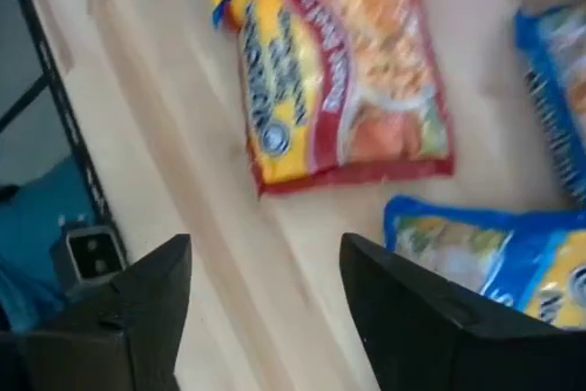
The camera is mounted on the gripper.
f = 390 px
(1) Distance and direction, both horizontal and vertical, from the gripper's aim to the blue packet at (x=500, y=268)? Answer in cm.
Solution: You'd go 10.8 centimetres to the right and 3.8 centimetres down.
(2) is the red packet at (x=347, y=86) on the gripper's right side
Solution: yep
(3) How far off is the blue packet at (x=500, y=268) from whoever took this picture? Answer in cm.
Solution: 17.1 centimetres, roughly.
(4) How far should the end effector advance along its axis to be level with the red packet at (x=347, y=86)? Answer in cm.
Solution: About 12.4 centimetres.
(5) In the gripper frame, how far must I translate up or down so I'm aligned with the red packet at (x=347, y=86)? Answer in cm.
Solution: 3.5 centimetres up.
